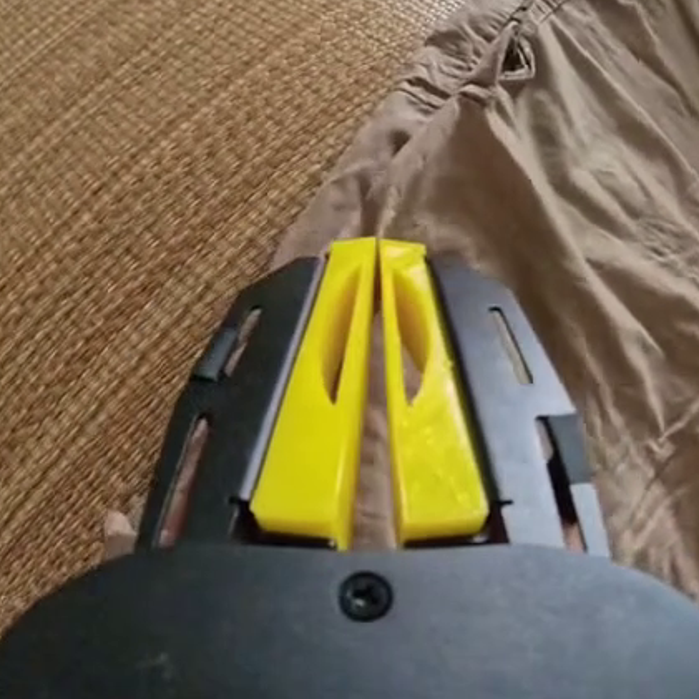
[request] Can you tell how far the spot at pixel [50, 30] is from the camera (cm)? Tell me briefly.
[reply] Approximately 30.6 centimetres.
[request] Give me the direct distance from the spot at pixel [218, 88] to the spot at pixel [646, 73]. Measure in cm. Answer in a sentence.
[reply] That's roughly 37.0 centimetres.
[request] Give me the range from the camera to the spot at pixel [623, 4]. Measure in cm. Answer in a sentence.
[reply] It's 31.6 centimetres away.
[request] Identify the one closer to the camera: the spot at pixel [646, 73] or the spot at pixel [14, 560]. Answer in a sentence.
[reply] The spot at pixel [14, 560] is the nearer one.
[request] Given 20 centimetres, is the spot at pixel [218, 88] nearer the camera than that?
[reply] No.
